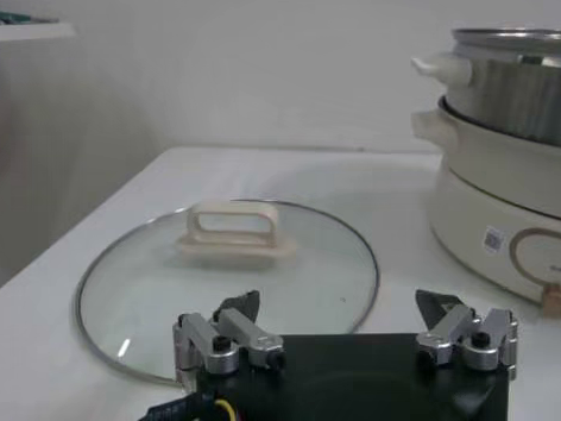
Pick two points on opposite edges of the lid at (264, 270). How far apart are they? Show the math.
Real size ≈ 28.2 cm
Endpoints: (78, 324), (366, 242)
Size in the image = √((366 − 78)² + (324 − 242)²) = 299 px
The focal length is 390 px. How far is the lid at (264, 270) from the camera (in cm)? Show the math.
Depth = focal length × real size / size in the image = 390 × 28.2 / 299 = 36.8 cm
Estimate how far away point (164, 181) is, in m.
0.58
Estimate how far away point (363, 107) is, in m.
0.69
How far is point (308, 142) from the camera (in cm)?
72.4
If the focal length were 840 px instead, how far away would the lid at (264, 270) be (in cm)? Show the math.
Depth = focal length × real size / size in the image = 840 × 28.2 / 299 = 79.2 cm
